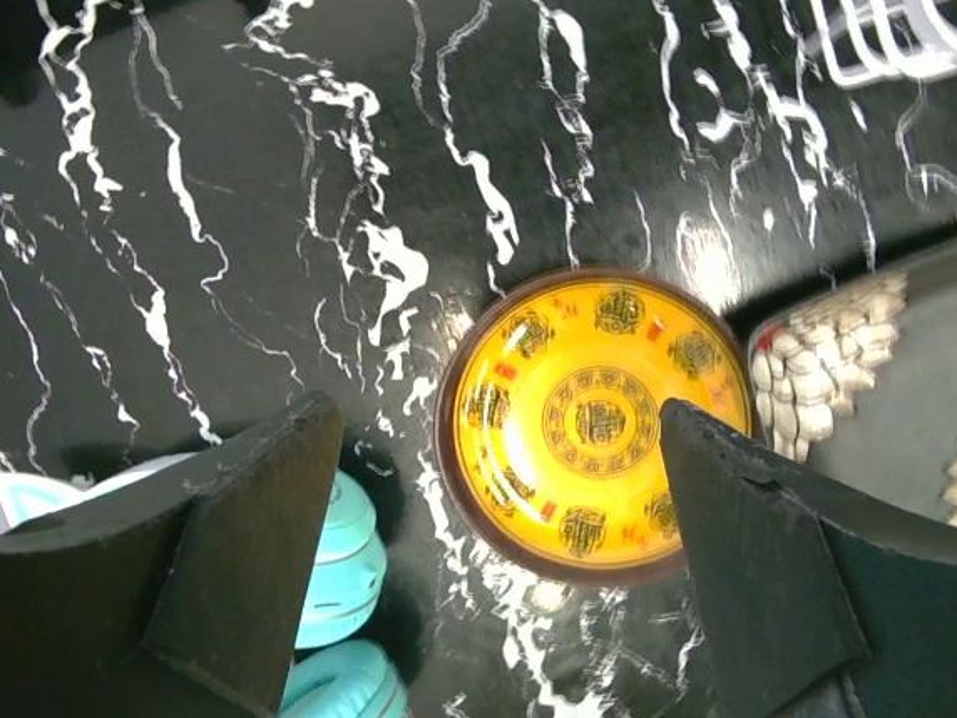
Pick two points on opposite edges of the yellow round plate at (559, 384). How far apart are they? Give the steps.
Real span ≈ 14.9 cm
Opposite edges: (515, 561), (660, 284)
Span in the image = √((660 − 515)² + (561 − 284)²) = 313 px
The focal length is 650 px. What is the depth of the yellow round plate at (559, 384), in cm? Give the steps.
Depth = focal length × real span / span in the image = 650 × 14.9 / 313 = 30.9 cm
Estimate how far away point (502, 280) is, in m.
0.309
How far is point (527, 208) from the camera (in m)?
0.304
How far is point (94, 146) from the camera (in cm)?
31.3
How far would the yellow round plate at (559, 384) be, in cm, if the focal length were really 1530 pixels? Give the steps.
Depth = focal length × real span / span in the image = 1530 × 14.9 / 313 = 72.8 cm
